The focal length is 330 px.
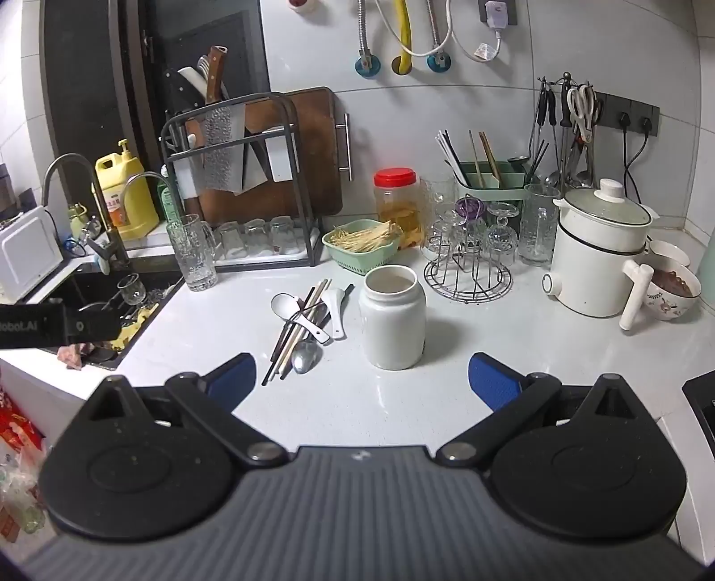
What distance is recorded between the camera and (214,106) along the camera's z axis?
1.789 ft

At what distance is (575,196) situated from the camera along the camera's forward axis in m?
0.455

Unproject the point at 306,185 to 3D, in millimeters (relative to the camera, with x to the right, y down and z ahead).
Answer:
(-117, -188, 672)

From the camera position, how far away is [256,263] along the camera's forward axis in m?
0.727

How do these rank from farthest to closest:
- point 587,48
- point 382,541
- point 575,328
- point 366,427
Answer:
point 587,48, point 575,328, point 366,427, point 382,541

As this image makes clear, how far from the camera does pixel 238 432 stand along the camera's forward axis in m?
0.060

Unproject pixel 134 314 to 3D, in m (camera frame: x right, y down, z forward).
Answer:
(-0.605, 0.108, 0.721)

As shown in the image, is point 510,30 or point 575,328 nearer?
point 575,328

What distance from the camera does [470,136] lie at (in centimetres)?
66.0

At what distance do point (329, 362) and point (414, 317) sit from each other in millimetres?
151

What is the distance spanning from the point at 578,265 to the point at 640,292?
119 millimetres

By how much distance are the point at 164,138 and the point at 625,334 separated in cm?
96.5

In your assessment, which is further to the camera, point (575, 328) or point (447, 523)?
point (575, 328)

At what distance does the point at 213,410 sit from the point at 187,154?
69.3 centimetres

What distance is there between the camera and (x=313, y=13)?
57.1 centimetres

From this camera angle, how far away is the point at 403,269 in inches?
17.14

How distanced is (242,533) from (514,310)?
55.8 cm

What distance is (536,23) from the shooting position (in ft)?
1.698

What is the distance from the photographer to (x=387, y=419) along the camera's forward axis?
14.76 inches

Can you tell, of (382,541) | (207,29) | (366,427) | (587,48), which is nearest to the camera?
(382,541)

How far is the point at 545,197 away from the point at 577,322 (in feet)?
0.790

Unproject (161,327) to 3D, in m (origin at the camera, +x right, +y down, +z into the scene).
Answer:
(-0.408, 0.109, 0.575)

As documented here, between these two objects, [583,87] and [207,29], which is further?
[207,29]
